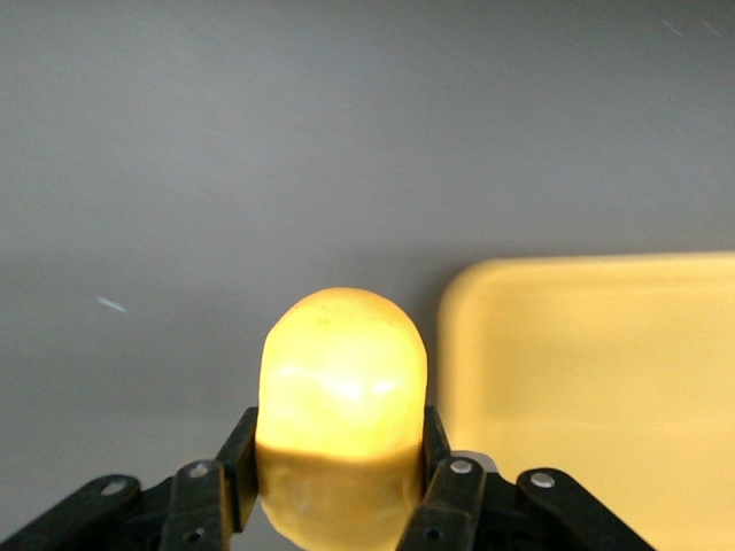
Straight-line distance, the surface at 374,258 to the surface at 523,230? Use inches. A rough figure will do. 4 inches
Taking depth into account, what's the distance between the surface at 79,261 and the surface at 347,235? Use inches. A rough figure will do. 7 inches
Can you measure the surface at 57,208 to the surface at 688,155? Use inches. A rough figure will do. 16 inches
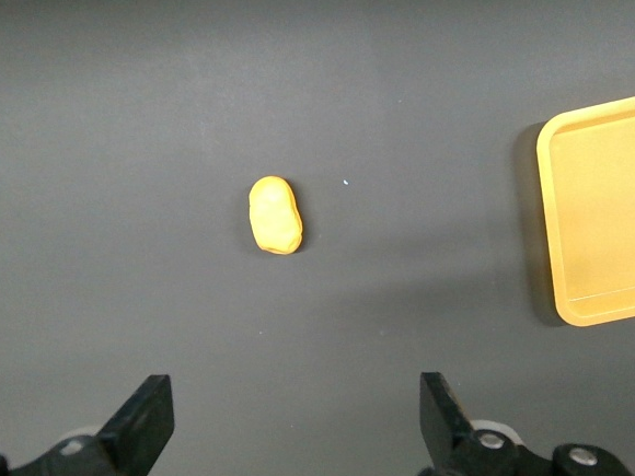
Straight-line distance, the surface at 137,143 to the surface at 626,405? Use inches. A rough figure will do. 29 inches
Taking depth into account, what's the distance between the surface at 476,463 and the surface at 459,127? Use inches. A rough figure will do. 18 inches
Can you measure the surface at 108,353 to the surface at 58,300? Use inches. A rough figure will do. 4 inches
